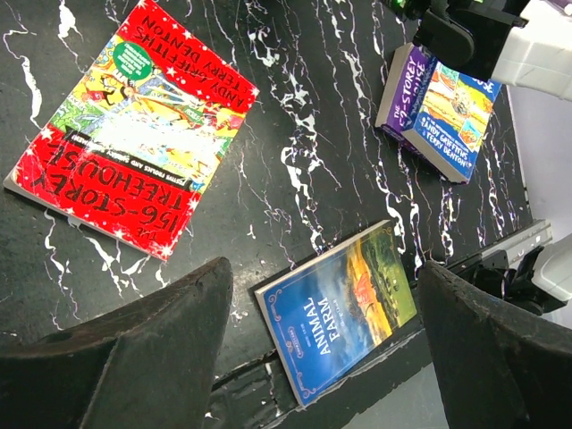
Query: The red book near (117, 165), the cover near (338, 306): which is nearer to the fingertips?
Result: the red book
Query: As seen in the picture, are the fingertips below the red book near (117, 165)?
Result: yes
